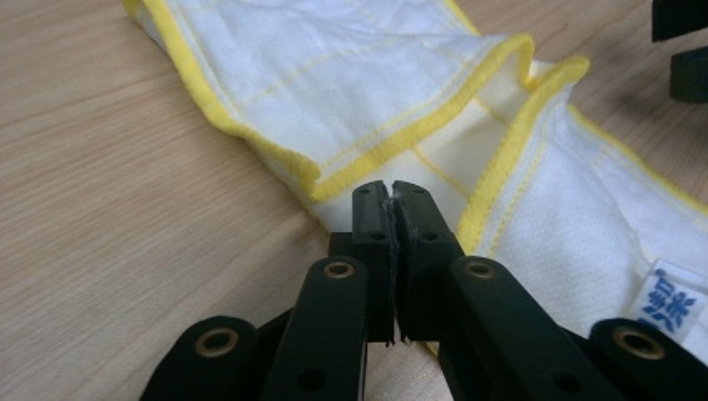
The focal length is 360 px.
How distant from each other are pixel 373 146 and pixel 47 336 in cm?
11.2

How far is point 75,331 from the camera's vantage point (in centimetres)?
10.0

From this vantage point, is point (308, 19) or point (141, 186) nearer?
point (141, 186)

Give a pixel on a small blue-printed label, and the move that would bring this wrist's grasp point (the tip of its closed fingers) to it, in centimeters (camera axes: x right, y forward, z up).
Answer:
(667, 303), offset (8.2, -0.7, -2.4)

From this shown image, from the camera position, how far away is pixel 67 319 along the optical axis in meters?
0.10

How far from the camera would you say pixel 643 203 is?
0.491ft

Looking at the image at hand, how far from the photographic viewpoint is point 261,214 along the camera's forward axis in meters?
0.12

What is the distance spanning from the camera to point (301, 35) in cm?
15.1

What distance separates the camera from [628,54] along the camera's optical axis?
0.21 meters

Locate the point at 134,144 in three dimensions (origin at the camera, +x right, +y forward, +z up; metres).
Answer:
(-0.079, 0.131, 0.020)

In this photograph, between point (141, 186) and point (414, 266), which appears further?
point (141, 186)

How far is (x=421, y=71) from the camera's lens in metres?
0.14

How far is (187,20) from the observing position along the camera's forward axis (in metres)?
0.15

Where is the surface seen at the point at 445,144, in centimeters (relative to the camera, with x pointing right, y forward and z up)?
(3.4, 13.3, 2.0)

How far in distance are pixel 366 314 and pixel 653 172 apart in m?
0.17

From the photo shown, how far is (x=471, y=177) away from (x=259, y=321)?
8.3 centimetres

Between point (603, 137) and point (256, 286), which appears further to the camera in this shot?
point (603, 137)

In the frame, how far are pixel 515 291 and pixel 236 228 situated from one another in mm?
89
